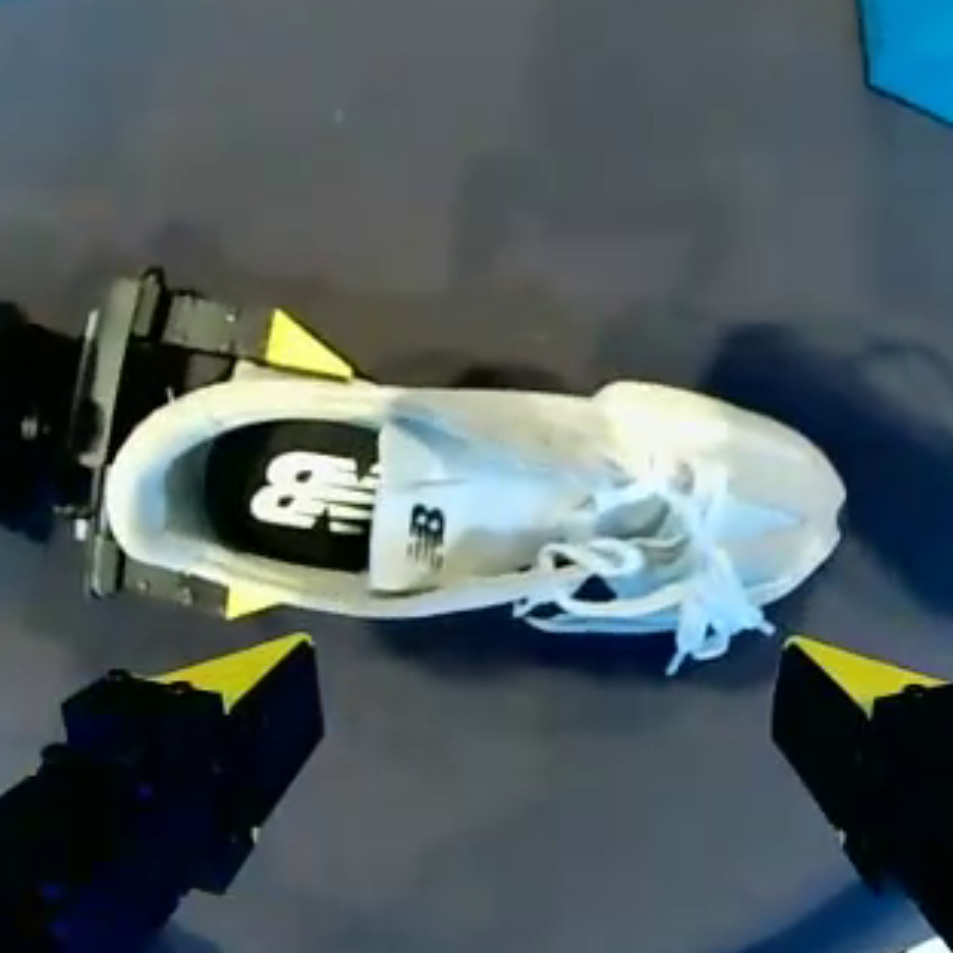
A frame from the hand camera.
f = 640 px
If the tongue is tapped gently on its right side as the camera sees it, so it shifts a bit, are the shoe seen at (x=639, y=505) and the tongue further apart or closer together afterwards? further apart
Poking the insole so it moves away from the image's vertical centre line: left or right side? right
Taking horizontal pixel position as a number rising toward the right, does the insole score lower than the shoe? yes
